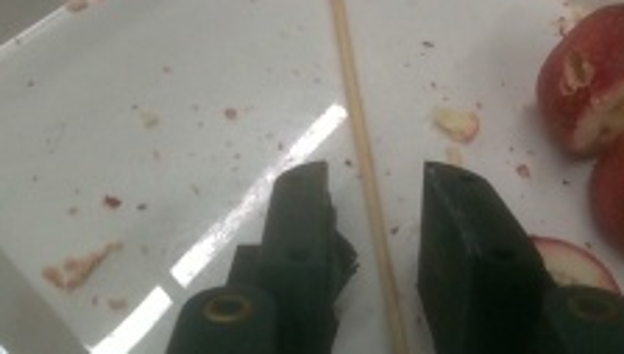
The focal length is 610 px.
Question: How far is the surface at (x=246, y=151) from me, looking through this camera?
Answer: Around 124 millimeters

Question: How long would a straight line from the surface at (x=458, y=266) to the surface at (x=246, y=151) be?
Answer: Around 59 millimeters

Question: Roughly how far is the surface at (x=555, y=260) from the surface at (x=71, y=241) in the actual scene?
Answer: Around 85 millimeters

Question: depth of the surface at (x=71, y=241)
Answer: Around 114 millimeters

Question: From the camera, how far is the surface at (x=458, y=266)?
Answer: Around 78 millimeters

